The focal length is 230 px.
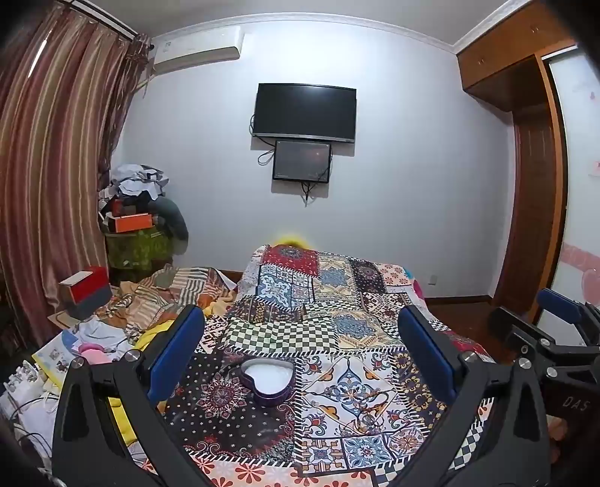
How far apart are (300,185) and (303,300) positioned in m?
1.046

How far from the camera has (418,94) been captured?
4.723 ft

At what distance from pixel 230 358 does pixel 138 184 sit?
5.029 feet

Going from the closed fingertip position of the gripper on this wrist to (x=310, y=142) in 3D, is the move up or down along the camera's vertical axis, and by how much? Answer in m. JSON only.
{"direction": "up", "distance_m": 0.726}

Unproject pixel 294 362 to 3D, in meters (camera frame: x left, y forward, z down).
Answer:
(0.012, 0.430, 0.250)

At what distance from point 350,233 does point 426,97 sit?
136.0cm

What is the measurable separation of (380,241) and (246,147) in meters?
1.255

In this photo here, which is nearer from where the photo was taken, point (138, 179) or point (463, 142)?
point (138, 179)

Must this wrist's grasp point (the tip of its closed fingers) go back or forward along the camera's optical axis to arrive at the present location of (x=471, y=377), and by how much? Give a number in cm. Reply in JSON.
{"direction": "back", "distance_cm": 8.0}

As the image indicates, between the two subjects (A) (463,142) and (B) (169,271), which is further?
(A) (463,142)

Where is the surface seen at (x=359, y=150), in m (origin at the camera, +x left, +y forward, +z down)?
(-0.430, 1.578, -0.670)

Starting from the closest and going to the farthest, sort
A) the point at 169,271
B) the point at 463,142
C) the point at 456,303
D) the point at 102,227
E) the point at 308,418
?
the point at 308,418 < the point at 169,271 < the point at 102,227 < the point at 463,142 < the point at 456,303

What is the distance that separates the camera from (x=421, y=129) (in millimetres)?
1512

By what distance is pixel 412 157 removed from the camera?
5.152 feet

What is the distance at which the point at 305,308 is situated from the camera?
0.746 meters

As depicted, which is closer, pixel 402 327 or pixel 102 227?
pixel 402 327

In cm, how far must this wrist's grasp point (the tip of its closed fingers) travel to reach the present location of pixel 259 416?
29.1

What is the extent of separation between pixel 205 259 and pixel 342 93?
66.93 inches

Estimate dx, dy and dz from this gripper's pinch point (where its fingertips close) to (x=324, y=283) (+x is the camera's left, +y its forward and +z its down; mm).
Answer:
(-93, 778, 133)

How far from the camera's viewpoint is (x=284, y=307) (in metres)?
0.750

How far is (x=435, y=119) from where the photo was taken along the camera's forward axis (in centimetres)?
148.2

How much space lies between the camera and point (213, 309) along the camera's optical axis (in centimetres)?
71.6

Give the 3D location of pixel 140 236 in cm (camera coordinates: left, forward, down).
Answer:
(109.2, 130.0, -3.5)

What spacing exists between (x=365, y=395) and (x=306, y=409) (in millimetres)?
118

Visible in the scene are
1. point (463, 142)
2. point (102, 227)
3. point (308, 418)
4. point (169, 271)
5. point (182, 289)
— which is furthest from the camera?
point (463, 142)

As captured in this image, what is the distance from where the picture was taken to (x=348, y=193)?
1.655 metres

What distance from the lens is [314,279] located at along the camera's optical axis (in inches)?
36.30
